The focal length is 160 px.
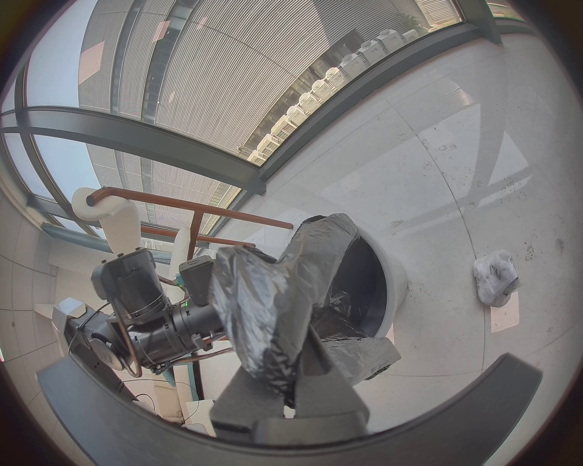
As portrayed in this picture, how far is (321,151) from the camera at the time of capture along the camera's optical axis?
637mm

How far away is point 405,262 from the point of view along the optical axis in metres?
0.336

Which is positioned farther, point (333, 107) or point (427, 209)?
point (333, 107)

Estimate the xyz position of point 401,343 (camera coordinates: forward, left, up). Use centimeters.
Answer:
(28.6, -26.9, -26.8)

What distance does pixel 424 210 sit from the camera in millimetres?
318

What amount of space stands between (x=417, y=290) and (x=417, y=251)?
0.310 ft

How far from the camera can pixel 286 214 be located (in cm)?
73.2

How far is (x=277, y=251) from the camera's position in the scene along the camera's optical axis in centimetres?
74.2

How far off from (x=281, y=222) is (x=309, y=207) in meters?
0.133

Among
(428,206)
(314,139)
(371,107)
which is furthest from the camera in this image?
(314,139)

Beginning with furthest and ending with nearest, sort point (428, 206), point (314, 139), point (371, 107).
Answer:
1. point (314, 139)
2. point (371, 107)
3. point (428, 206)

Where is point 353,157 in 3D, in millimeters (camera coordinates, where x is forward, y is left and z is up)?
(503, -219, 271)

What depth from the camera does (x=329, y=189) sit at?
22.18 inches

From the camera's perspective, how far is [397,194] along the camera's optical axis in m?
0.377

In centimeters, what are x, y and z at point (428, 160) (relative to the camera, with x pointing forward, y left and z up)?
(31.5, -36.9, 19.8)

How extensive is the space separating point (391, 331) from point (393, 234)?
254mm

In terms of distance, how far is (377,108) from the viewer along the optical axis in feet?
1.417

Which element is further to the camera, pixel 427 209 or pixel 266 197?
pixel 266 197

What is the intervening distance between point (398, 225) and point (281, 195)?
577mm

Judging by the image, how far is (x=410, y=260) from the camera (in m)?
0.326

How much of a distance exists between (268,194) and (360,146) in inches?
22.65

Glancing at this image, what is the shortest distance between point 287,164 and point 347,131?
0.378 metres

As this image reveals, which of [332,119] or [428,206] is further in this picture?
[332,119]
